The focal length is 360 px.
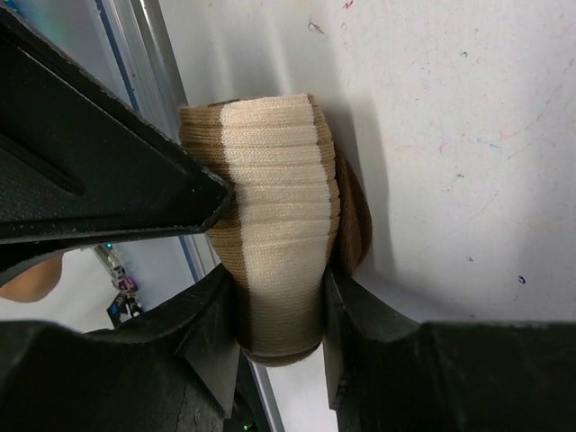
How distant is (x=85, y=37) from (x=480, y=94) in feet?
1.031

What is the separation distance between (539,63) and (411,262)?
66mm

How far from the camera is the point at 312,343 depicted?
0.398ft

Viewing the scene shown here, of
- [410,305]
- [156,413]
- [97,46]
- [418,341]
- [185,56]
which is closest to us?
[418,341]

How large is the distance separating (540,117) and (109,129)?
0.313ft

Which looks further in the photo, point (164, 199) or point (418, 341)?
point (164, 199)

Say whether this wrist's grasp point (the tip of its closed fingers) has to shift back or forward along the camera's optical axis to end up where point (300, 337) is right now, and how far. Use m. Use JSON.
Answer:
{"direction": "back", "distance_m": 0.032}

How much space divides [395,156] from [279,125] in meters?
0.036

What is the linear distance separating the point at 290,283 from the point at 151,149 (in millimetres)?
55

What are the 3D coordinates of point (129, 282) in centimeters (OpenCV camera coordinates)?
(-32.1, 13.1, 68.0)

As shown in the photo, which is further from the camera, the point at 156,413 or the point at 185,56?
the point at 185,56

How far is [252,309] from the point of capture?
4.44 inches

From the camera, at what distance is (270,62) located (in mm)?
131

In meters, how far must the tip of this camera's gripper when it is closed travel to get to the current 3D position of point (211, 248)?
0.123

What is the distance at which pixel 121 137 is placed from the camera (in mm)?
83

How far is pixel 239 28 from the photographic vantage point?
0.448 feet

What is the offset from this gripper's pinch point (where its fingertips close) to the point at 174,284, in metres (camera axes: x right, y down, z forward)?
(-0.131, 0.061, 0.247)

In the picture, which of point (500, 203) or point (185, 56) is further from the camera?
point (185, 56)

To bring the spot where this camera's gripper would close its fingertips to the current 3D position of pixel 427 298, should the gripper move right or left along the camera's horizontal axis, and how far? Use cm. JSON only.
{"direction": "right", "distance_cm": 5.0}

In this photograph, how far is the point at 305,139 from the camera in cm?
9.8

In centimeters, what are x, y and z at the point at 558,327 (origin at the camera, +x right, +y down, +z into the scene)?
(2.5, 1.1, 3.3)

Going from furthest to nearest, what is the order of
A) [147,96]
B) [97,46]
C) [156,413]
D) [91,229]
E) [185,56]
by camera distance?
[97,46] > [147,96] > [185,56] > [91,229] > [156,413]

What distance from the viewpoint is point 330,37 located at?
10.6 cm

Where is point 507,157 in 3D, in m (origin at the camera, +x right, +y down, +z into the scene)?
(0.049, -0.013, 0.081)

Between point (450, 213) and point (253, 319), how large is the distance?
6.8 cm

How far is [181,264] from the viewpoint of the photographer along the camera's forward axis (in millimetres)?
327

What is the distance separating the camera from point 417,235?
0.362 feet
